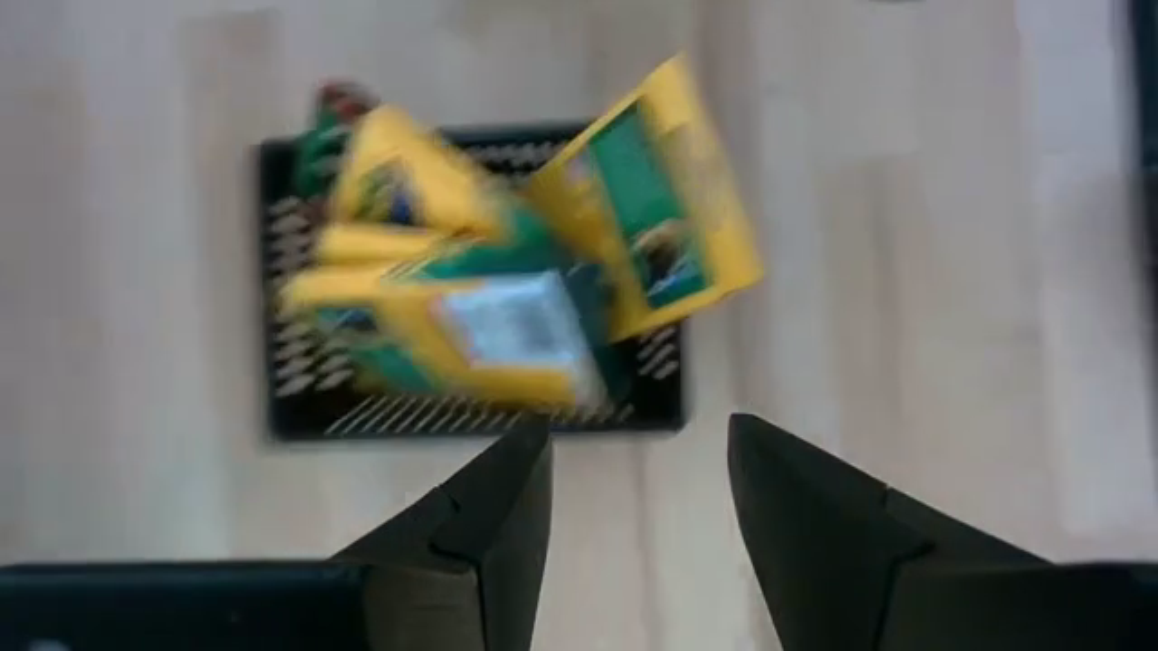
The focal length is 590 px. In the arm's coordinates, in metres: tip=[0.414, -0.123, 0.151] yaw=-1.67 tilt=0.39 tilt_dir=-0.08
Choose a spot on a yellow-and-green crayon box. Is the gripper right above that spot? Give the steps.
Yellow-and-green crayon box: pixel (634, 192)
Spot straight below the gripper: (610, 388)
Error right in the image ≈ 0.005 m
Error up in the image ≈ 0.067 m
Image right, in the arm's axes = (cos(yaw), sin(yaw)) = (cos(-1.67), sin(-1.67)) = (-0.099, -0.995)
Image up, in the arm's axes = (-sin(yaw), cos(yaw)) = (0.995, -0.099)
Move = error right × image right + error up × image up = 0.005 × (-0.099, -0.995) + 0.067 × (0.995, -0.099) = (0.066, -0.012) m
New position = tip + move = (0.414, -0.123) + (0.066, -0.012) = (0.480, -0.135) m
Distance to move = √(0.066² + (-0.012)²) = 0.067 m
Lined up (within 0.02 m)? 0.067 ≥ 0.02, so no
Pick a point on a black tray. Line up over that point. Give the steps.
Black tray: pixel (322, 409)
Spot straight below the gripper: (610, 388)
Error right in the image ≈ -0.130 m
Error up in the image ≈ -0.010 m
Image right, in the arm's axes = (cos(yaw), sin(yaw)) = (cos(-1.67), sin(-1.67)) = (-0.099, -0.995)
Image up, in the arm's axes = (-sin(yaw), cos(yaw)) = (0.995, -0.099)
Move = error right × image right + error up × image up = -0.130 × (-0.099, -0.995) + (-0.010) × (0.995, -0.099) = (0.003, 0.130) m
New position = tip + move = (0.414, -0.123) + (0.003, 0.130) = (0.417, 0.007) m
Distance to move = √(0.003² + 0.130²) = 0.130 m
Lined up to begin with (within 0.02 m)? 0.130 ≥ 0.02, so no
